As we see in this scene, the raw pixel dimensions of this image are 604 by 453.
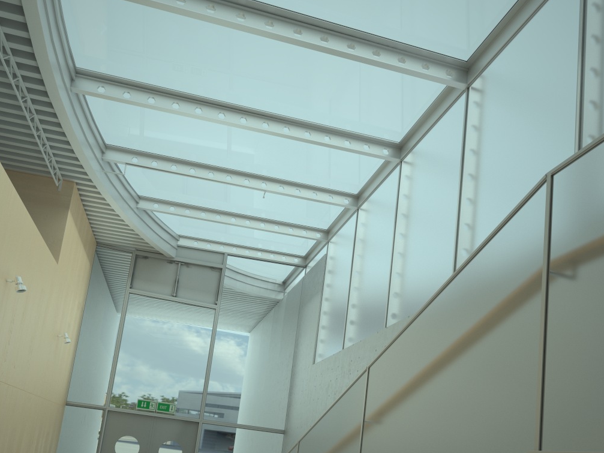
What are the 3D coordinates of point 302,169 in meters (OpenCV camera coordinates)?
(0.01, -0.88, 9.00)

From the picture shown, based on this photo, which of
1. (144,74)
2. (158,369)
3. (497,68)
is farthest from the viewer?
(158,369)

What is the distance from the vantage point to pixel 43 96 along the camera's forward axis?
22.5 feet

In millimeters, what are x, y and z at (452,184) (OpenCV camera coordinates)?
(1738, -453, 6275)

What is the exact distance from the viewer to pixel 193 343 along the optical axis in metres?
11.2

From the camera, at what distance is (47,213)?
8.55 meters

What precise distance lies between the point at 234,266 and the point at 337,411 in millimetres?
8933

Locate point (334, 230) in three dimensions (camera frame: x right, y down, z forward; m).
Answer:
(0.67, 0.09, 10.78)

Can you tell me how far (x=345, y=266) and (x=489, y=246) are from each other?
7.38 meters

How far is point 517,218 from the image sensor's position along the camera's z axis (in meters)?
2.08

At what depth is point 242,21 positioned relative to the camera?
603 cm

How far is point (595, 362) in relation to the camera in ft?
4.81

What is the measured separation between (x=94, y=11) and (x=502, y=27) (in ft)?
14.1

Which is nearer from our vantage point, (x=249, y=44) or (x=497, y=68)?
(x=497, y=68)

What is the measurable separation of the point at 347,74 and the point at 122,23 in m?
2.57

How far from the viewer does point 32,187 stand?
28.4 ft

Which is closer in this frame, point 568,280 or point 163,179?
point 568,280

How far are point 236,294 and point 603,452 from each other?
10.9 meters

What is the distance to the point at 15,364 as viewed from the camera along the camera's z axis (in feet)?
21.3

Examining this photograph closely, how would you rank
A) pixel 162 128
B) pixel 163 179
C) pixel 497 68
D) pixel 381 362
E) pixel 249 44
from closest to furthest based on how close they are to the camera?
pixel 381 362 < pixel 497 68 < pixel 249 44 < pixel 162 128 < pixel 163 179

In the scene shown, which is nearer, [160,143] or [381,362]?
[381,362]

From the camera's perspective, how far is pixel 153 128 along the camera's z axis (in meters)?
8.23

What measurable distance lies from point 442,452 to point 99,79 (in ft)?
21.8
